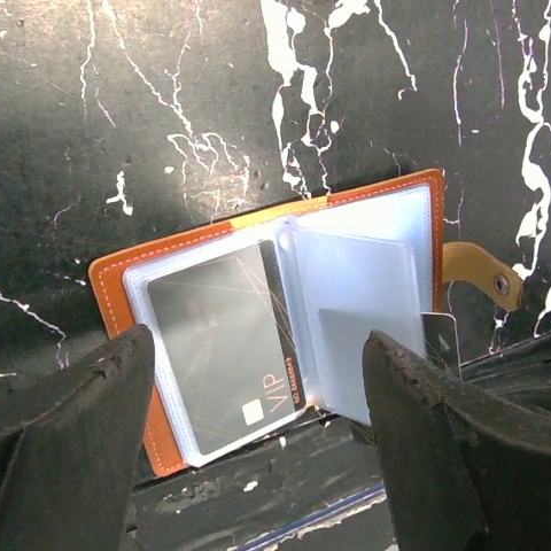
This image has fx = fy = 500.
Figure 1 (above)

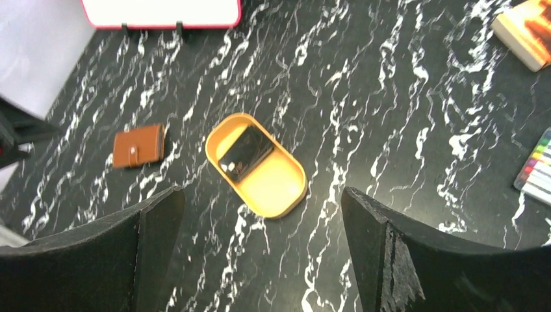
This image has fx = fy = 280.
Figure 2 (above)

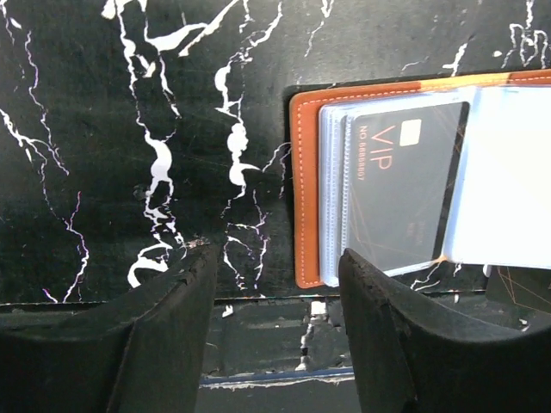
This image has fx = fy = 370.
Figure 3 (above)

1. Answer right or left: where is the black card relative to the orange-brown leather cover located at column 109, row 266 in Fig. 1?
Right
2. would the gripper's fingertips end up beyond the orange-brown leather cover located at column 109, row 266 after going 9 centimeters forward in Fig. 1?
Yes
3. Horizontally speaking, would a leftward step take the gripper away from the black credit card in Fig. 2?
No
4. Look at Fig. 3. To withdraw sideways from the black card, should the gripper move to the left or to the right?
Left
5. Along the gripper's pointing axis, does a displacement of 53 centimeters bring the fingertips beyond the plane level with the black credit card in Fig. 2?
Yes
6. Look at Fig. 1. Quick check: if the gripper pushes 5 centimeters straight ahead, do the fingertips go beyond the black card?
Yes
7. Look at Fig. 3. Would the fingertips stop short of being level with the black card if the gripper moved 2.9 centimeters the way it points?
Yes
